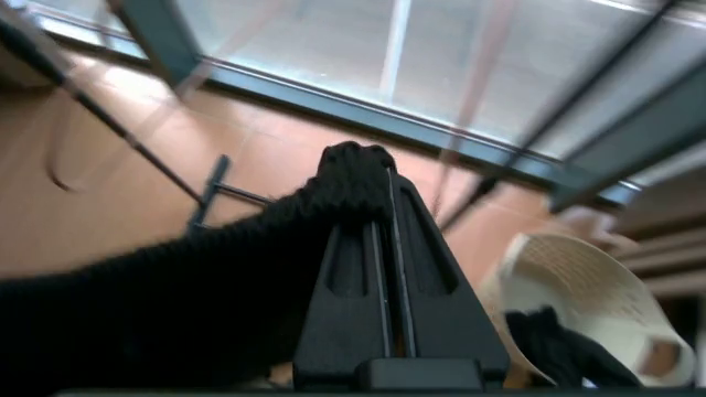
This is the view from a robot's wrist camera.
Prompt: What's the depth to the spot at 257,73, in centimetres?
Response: about 145 cm

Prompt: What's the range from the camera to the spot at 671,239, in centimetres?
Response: about 106 cm

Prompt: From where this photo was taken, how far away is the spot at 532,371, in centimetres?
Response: about 93 cm

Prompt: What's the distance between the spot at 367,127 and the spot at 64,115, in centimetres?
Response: about 122 cm

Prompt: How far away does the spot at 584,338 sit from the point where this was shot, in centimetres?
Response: about 100 cm

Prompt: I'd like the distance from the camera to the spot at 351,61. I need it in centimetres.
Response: about 127 cm

